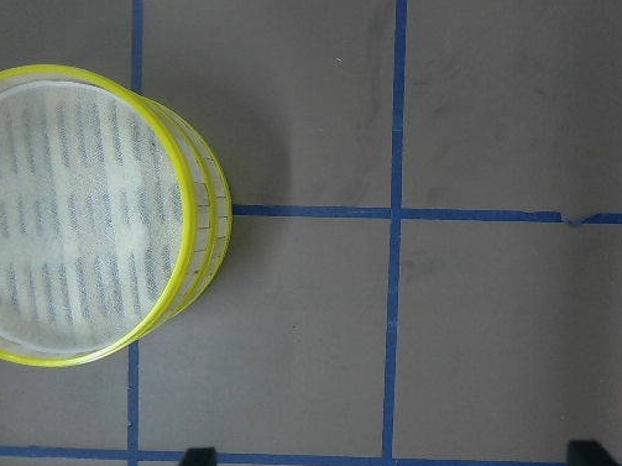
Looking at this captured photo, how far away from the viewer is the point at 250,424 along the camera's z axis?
1.823ft

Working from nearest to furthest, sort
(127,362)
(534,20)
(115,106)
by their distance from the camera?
1. (115,106)
2. (534,20)
3. (127,362)

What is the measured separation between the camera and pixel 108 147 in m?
0.460

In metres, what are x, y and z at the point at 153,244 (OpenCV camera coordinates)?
(-0.124, 0.009, 0.463)

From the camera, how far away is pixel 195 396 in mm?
558

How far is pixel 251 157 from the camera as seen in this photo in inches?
21.32

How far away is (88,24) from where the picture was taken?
547 millimetres

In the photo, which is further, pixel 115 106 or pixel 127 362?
pixel 127 362

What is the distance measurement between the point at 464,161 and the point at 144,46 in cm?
31.4

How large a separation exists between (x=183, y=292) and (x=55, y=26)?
29.1 centimetres

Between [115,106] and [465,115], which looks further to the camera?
[465,115]

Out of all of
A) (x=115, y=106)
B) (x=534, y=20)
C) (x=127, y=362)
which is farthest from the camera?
(x=127, y=362)

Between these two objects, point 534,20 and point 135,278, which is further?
point 534,20

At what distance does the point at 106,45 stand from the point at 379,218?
298 mm

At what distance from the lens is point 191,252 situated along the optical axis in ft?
1.400

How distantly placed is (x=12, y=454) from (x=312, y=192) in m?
0.391

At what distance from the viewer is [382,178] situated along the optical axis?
0.533 metres

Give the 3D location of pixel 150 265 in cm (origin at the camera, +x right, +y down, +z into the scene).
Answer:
(-12.7, 2.6, 46.4)

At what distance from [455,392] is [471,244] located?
0.143m

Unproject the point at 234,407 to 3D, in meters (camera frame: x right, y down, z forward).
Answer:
(-0.074, 0.168, 0.556)

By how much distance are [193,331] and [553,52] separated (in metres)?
0.423

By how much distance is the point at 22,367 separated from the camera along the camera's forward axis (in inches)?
22.45

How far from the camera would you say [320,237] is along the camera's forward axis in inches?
21.30
